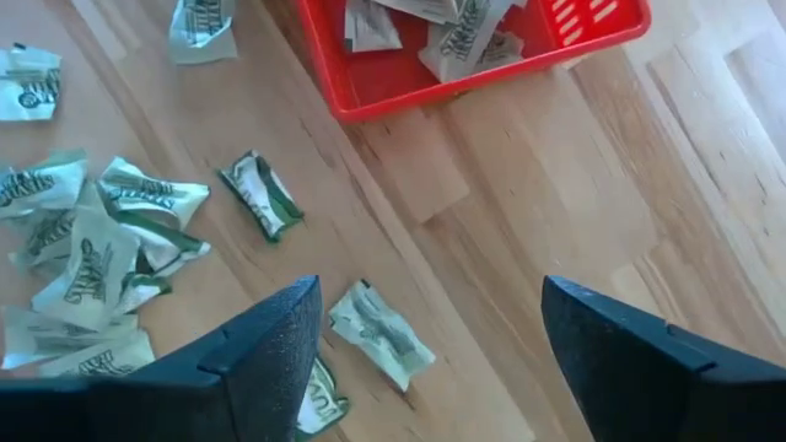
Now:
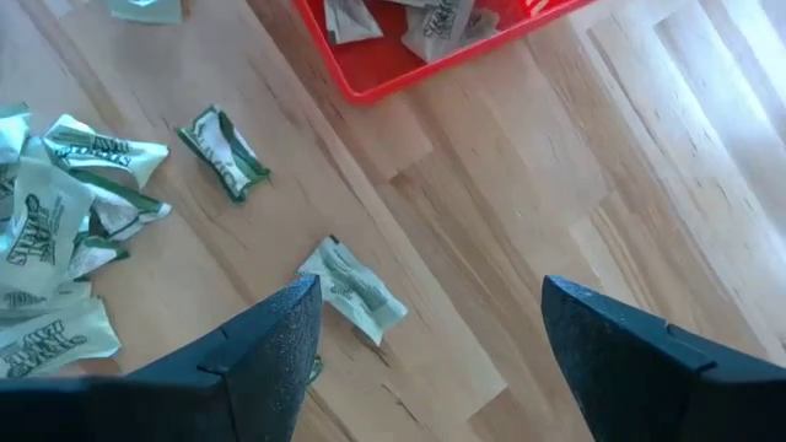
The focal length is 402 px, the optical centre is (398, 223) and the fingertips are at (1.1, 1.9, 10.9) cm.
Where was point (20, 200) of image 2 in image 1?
[76, 244]
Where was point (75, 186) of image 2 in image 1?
[123, 233]
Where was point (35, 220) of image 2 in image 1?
[88, 262]
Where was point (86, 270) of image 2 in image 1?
[133, 306]
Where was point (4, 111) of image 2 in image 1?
[64, 158]
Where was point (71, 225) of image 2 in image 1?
[120, 268]
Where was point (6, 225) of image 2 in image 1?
[65, 264]
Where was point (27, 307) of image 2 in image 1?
[82, 336]
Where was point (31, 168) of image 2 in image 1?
[85, 217]
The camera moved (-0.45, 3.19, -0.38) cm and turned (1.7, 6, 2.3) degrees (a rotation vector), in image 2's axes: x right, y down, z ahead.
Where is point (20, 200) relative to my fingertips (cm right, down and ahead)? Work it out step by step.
Same point in image 1: (76, 244)
Lens distortion: small
With the camera's turn undone = (76, 244) rotated by (-1.7, -6, -2.3) degrees = (1, 274)
Shift in y = 274 − 200 = 74 px
Pixels from centre = 274 − 223 = 51 px
Depth = (focal length × move down − pixels from centre × move ahead) / shift = (402 × 3.19 − 51 × (-0.38)) / 74 = (1282.38 − (-19.38)) / 74 = 1301.76 / 74 = 17.6 cm
Right of the camera ≈ -16.8 cm
Down from the camera ≈ -1.0 cm
From the fingertips = (right, down, depth) − fingertips = (-16.8, -1.0, 17.6) − (1.1, 1.9, 10.9) = (-17.9, -2.9, 6.7) cm
Between the fingers? no
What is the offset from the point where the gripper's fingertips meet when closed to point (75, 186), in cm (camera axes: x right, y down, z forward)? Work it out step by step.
Same point in image 1: (123, 233)
Lens distortion: small
With the camera's turn undone = (123, 233) rotated by (-1.7, -6, -2.3) degrees = (57, 259)
Shift in y = 259 − 186 = 73 px
Pixels from centre = 259 − 223 = 36 px
Depth = (focal length × move down − pixels from centre × move ahead) / shift = (402 × 3.19 − 36 × (-0.38)) / 73 = (1282.38 − (-13.68)) / 73 = 1296.06 / 73 = 17.8 cm
Right of the camera ≈ -14.6 cm
Down from the camera ≈ -1.7 cm
From the fingertips = (right, down, depth) − fingertips = (-14.6, -1.7, 17.8) − (1.1, 1.9, 10.9) = (-15.7, -3.6, 6.9) cm
Between the fingers? no
